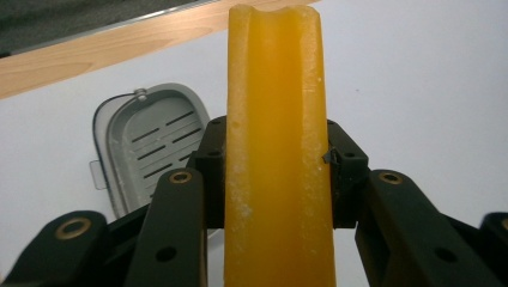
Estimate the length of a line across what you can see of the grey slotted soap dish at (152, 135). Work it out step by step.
Real size ≈ 9.1 cm
Edge pixels: (107, 178), (191, 90)
Size in the image = √((191 − 107)² + (178 − 90)²) = 122 px
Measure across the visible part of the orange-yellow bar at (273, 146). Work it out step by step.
Real size ≈ 3.2 cm
Edge pixels: (227, 146), (327, 146)
Size in the image = 327 − 227 = 100 px
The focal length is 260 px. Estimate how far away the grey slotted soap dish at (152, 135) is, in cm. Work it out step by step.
Depth = focal length × real size / size in the image = 260 × 9.1 / 122 = 19.4 cm
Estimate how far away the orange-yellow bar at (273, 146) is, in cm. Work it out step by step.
Depth = focal length × real size / size in the image = 260 × 3.2 / 100 = 8.3 cm
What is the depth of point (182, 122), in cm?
20.8
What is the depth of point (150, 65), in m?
0.264
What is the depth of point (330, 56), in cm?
30.1
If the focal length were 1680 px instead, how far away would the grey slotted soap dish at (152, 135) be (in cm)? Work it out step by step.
Depth = focal length × real size / size in the image = 1680 × 9.1 / 122 = 125.3 cm
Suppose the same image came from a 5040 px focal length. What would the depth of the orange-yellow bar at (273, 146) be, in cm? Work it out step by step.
Depth = focal length × real size / size in the image = 5040 × 3.2 / 100 = 161.3 cm
